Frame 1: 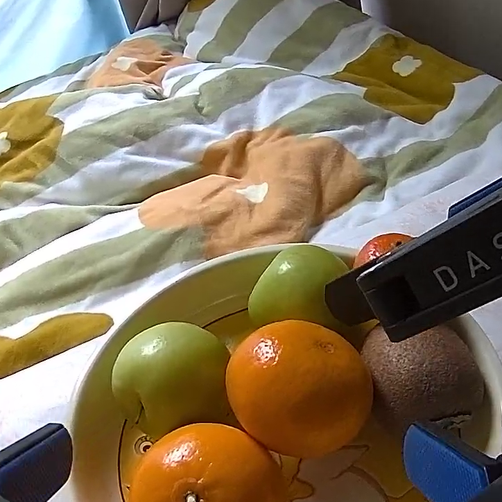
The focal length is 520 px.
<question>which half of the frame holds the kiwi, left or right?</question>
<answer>right</answer>
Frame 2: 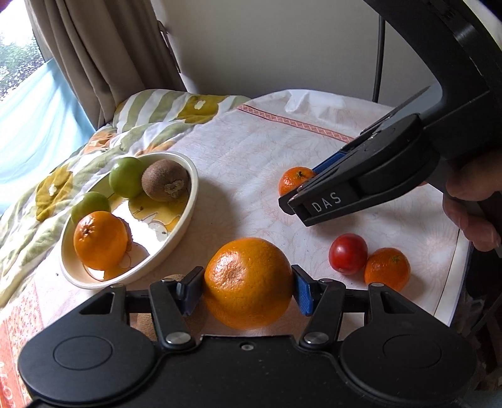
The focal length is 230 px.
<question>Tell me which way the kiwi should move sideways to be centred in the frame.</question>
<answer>right</answer>
